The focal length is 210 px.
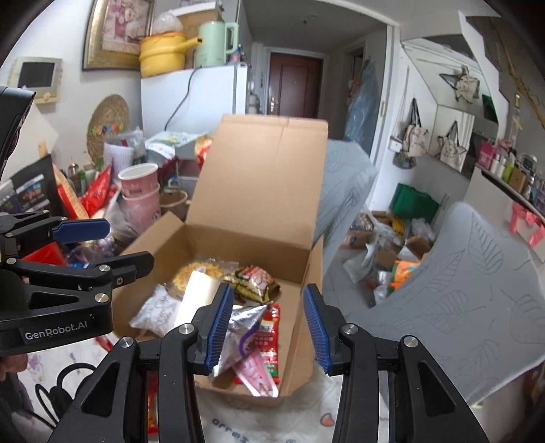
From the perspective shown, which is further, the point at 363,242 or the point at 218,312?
the point at 363,242

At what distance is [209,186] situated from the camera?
0.372 metres

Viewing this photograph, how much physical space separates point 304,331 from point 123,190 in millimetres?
406

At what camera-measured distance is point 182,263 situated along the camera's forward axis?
0.375m

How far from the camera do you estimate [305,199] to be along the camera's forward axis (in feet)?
1.135

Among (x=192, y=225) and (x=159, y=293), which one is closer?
(x=159, y=293)

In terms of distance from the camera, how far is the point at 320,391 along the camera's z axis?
215mm

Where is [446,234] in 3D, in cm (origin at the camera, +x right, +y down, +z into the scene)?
(41.5, 0.6, 36.1)

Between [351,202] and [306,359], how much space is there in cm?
36.6

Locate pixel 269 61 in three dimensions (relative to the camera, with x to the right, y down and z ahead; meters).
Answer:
(0.019, -2.877, 2.668)

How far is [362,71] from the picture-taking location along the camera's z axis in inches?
57.87

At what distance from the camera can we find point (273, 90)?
3.013 metres

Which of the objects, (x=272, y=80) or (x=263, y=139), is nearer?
(x=263, y=139)

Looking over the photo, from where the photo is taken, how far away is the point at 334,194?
510 mm

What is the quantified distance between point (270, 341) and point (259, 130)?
1.232 feet

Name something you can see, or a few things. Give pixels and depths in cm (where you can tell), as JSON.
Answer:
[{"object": "box", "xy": [313, 273]}, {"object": "silver-and-purple packet", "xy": [242, 327], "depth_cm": 22.8}, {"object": "pink-red packet", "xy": [255, 371], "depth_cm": 22.5}, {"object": "red sachet", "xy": [269, 334], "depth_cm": 27.9}]

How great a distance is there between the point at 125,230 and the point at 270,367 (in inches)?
13.83

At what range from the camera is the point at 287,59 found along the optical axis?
265.3 cm
